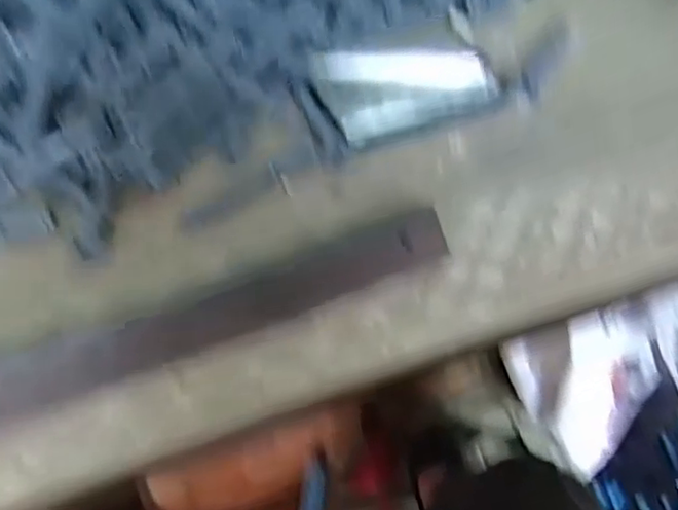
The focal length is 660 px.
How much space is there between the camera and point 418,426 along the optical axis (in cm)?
96.4

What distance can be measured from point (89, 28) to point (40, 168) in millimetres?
105

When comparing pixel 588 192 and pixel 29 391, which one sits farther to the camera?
pixel 588 192

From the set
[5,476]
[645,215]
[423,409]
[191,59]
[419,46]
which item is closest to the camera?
[5,476]

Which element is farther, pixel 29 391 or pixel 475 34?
pixel 475 34

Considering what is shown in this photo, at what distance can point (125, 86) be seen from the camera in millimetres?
425

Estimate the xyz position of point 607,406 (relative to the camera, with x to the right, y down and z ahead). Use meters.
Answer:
(0.320, 0.180, 0.788)

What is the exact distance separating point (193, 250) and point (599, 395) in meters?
0.584

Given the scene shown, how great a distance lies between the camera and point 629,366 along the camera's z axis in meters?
0.783

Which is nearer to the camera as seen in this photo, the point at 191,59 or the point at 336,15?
the point at 191,59

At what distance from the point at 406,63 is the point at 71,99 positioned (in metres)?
0.227

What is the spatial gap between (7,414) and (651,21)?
0.505 meters

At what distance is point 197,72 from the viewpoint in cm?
43.8

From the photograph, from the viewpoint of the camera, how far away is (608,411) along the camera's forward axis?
30.99 inches

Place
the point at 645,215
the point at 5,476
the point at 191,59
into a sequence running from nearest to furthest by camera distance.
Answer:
the point at 5,476
the point at 645,215
the point at 191,59

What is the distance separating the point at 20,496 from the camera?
304 mm

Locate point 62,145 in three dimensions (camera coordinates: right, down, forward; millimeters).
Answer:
(-170, -67, 406)

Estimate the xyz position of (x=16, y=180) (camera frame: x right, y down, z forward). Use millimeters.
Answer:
(-193, -45, 397)

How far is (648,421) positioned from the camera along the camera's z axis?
76.1cm

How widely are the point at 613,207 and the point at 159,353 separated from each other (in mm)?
278

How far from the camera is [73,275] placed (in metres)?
0.365

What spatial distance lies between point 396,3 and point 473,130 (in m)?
0.138

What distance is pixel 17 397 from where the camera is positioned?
31.6 centimetres
